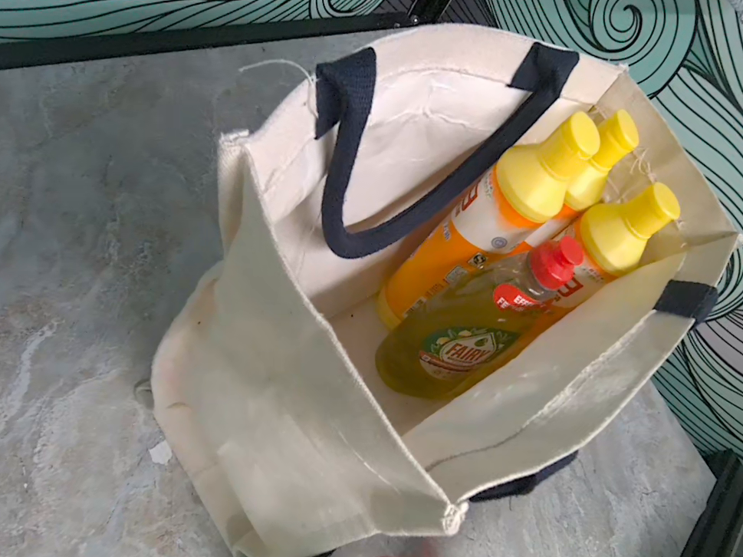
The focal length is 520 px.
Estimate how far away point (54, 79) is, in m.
0.424
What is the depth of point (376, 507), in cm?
20.8
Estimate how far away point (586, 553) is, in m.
0.528
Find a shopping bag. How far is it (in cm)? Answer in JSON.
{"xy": [274, 378], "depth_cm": 21.5}
